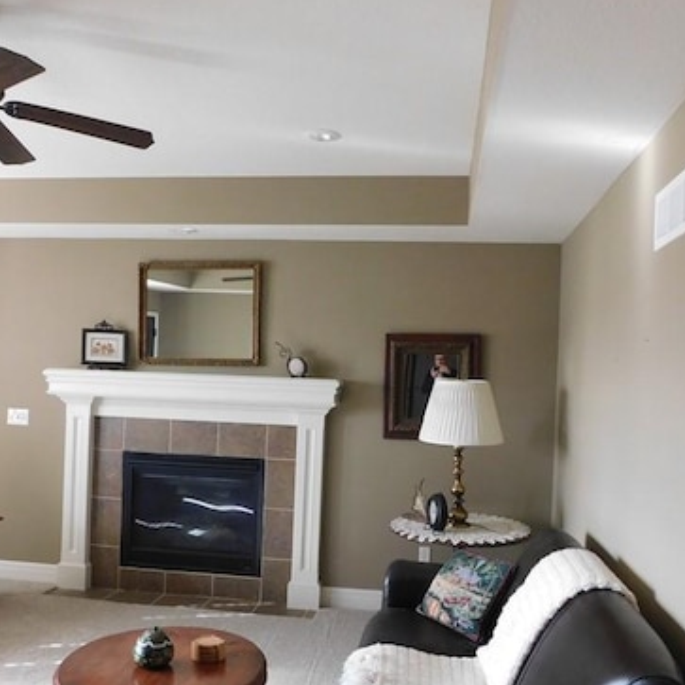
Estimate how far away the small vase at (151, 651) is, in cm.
247.1
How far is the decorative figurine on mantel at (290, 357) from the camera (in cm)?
436.3
